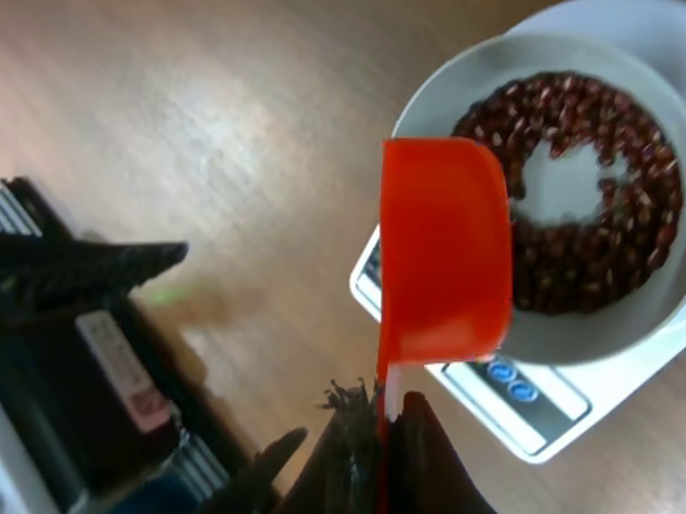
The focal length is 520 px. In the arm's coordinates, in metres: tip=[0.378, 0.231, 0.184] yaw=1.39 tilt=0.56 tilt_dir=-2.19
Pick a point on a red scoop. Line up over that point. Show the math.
Red scoop: at (443, 245)
Going straight down, the gripper lands at: (562, 253)
Offset right in the picture: about -0.001 m
Offset up in the picture: about 0.027 m
Picture right, in the arm's axes = (cos(yaw), sin(yaw)) = (cos(1.39), sin(1.39)) = (0.180, 0.984)
Picture up, in the arm's axes = (-sin(yaw), cos(yaw)) = (-0.984, 0.180)
Move = offset right * picture right + offset up * picture up = -0.001 * (0.180, 0.984) + 0.027 * (-0.984, 0.180) = (-0.027, 0.004) m
Target = tip + move = (0.378, 0.231) + (-0.027, 0.004) = (0.351, 0.235) m
Distance to move = sqrt((-0.027)^2 + 0.004^2) = 0.027 m
Lined up before the move (within 0.02 m)? 0.027 >= 0.02, so no
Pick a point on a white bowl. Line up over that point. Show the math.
White bowl: at (570, 183)
Going straight down, the gripper lands at: (562, 253)
Offset right in the picture: about 0.001 m
Offset up in the picture: about 0.030 m
Picture right, in the arm's axes = (cos(yaw), sin(yaw)) = (cos(1.39), sin(1.39)) = (0.180, 0.984)
Picture up, in the arm's axes = (-sin(yaw), cos(yaw)) = (-0.984, 0.180)
Move = offset right * picture right + offset up * picture up = 0.001 * (0.180, 0.984) + 0.030 * (-0.984, 0.180) = (-0.029, 0.006) m
Target = tip + move = (0.378, 0.231) + (-0.029, 0.006) = (0.349, 0.237) m
Distance to move = sqrt((-0.029)^2 + 0.006^2) = 0.030 m
Lined up before the move (within 0.02 m)? 0.030 >= 0.02, so no
